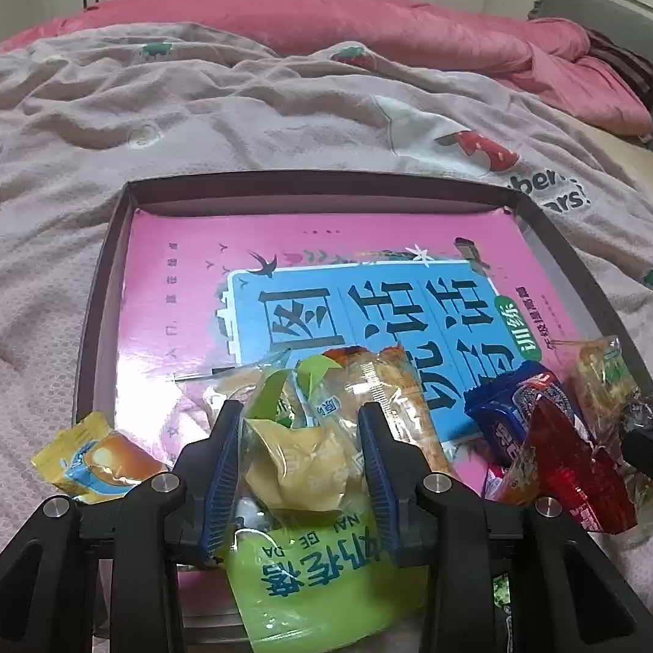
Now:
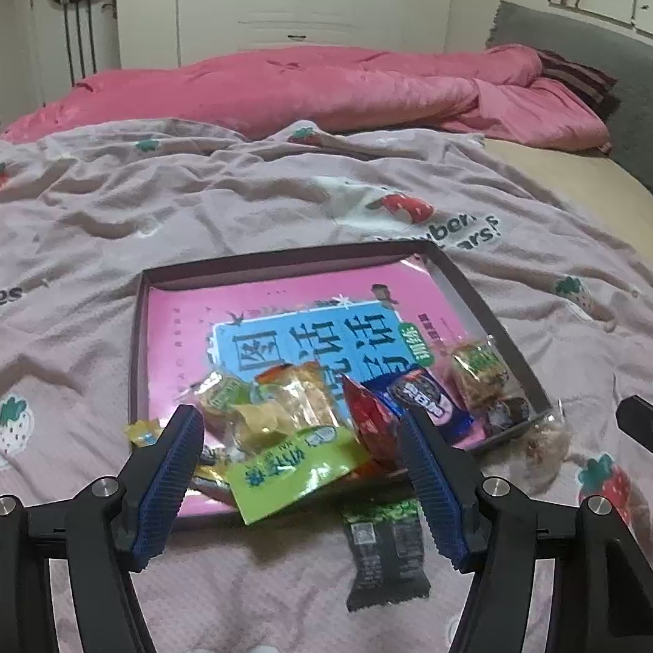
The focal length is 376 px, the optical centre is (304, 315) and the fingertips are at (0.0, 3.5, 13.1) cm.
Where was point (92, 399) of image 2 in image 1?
[31, 382]
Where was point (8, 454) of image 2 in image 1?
out of view
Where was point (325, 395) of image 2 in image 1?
[429, 416]
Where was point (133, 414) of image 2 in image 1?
[85, 413]
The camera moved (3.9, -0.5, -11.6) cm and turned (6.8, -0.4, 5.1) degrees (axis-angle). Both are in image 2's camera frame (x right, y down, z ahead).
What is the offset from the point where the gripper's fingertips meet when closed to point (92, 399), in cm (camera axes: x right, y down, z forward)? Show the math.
Match in image 1: (31, 382)
Lens distortion: too large to triangulate
Estimated depth ≈ 25.8 cm
Right of the camera ≈ -16.8 cm
Down from the camera ≈ 6.7 cm
From the fingertips = (right, down, depth) − fingertips = (-16.8, 6.7, 25.8) − (0.0, 3.5, 13.1) = (-16.8, 3.2, 12.7) cm
Between the fingers? no
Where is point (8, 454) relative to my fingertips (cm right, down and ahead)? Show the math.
Match in image 1: out of view, so can't triangulate
Estimated depth ≈ 20.6 cm
Right of the camera ≈ -22.7 cm
Down from the camera ≈ 10.7 cm
From the fingertips = (right, down, depth) − fingertips = (-22.7, 10.7, 20.6) − (0.0, 3.5, 13.1) = (-22.7, 7.2, 7.5) cm
Between the fingers? no
